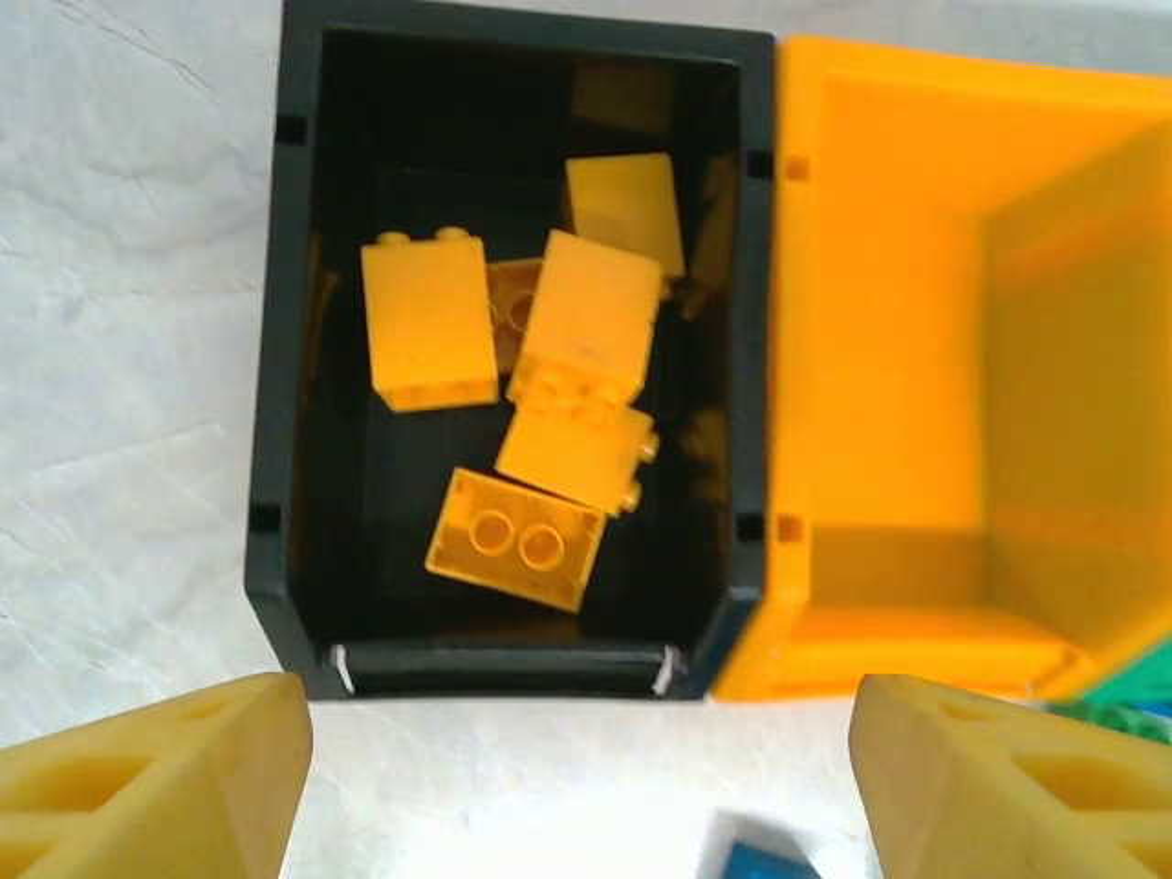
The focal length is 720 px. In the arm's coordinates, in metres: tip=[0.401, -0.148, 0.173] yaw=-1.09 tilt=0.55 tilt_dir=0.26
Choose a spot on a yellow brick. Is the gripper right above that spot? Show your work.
Yellow brick: pixel (519, 541)
Where the gripper would land: (522, 592)
Offset right in the image ≈ -0.001 m
Offset up in the image ≈ 0.016 m
Image right, in the arm's axes = (cos(yaw), sin(yaw)) = (cos(-1.09), sin(-1.09)) = (0.462, -0.887)
Image up, in the arm's axes = (-sin(yaw), cos(yaw)) = (0.887, 0.462)
Move = offset right * image right + offset up * image up = -0.001 * (0.462, -0.887) + 0.016 * (0.887, 0.462) = (0.014, 0.008) m
Target = tip + move = (0.401, -0.148) + (0.014, 0.008) = (0.415, -0.140) m
Length of the move = sqrt(0.014^2 + 0.008^2) = 0.016 m
Lined up (within 0.02 m)? 0.016 < 0.02, so yes
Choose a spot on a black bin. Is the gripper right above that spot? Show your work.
Black bin: pixel (429, 118)
Where the gripper would land: (522, 592)
Offset right in the image ≈ -0.028 m
Offset up in the image ≈ 0.138 m
Image right, in the arm's axes = (cos(yaw), sin(yaw)) = (cos(-1.09), sin(-1.09)) = (0.462, -0.887)
Image up, in the arm's axes = (-sin(yaw), cos(yaw)) = (0.887, 0.462)
Move = offset right * image right + offset up * image up = -0.028 * (0.462, -0.887) + 0.138 * (0.887, 0.462) = (0.109, 0.089) m
Target = tip + move = (0.401, -0.148) + (0.109, 0.089) = (0.510, -0.059) m
Length of the move = sqrt(0.109^2 + 0.089^2) = 0.141 m
Lined up (within 0.02 m)? 0.141 >= 0.02, so no
